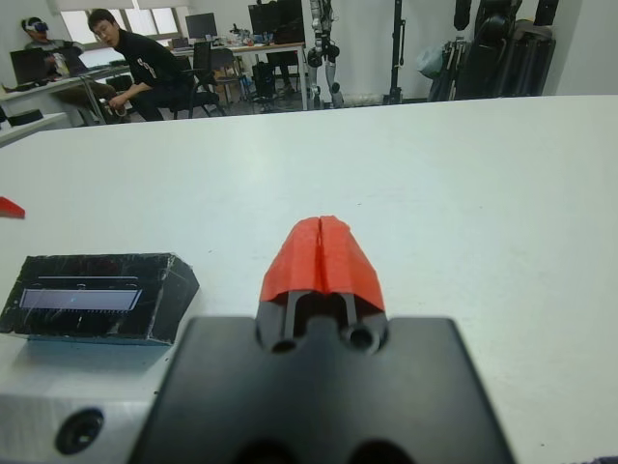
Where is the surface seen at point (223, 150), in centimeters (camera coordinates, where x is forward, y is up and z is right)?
(45.4, 15.8, -15.0)

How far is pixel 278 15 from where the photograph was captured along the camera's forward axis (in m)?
2.937

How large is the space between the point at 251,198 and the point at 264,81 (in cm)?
357.6

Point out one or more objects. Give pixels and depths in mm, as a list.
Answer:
- person (146, 63): 2143 mm

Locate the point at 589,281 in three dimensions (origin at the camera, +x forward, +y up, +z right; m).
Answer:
(0.177, -0.020, 0.169)

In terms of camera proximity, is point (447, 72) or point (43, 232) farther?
point (447, 72)

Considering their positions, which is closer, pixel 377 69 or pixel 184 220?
pixel 184 220

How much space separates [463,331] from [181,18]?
4768 mm

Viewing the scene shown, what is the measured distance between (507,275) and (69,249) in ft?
1.206

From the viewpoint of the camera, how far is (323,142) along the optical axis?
0.434 m

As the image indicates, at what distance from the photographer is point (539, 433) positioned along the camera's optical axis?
11.8 cm

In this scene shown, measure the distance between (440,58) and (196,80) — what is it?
207.8 centimetres

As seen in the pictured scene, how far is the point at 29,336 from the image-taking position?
0.174 metres

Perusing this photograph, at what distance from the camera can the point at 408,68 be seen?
110.18 inches

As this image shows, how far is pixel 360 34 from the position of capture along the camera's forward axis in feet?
8.952

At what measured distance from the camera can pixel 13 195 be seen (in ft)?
1.299

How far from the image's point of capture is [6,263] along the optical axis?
0.856ft

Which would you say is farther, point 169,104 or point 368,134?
point 169,104
